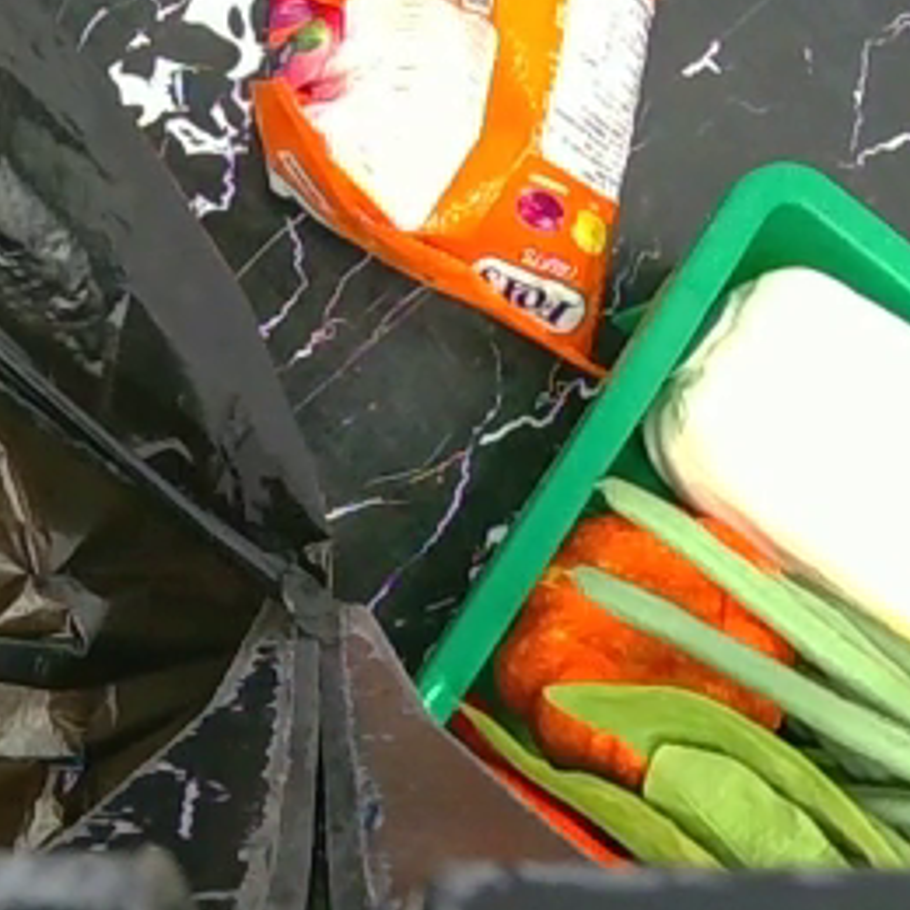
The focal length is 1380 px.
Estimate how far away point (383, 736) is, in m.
0.103
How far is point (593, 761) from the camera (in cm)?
34.6
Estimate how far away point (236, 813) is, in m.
0.089
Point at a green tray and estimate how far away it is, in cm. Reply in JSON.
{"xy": [782, 218], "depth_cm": 37.1}
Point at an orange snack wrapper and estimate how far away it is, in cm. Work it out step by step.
Position in the image: (460, 1)
Edges: (272, 4), (637, 73)
Apparent size = sqrt((637 - 272)^2 + (73 - 4)^2) = 371 px
Physical size ≈ 10.7 cm
Depth = focal length * physical size / apparent size = 1380 * 10.7 / 371 = 39.8 cm
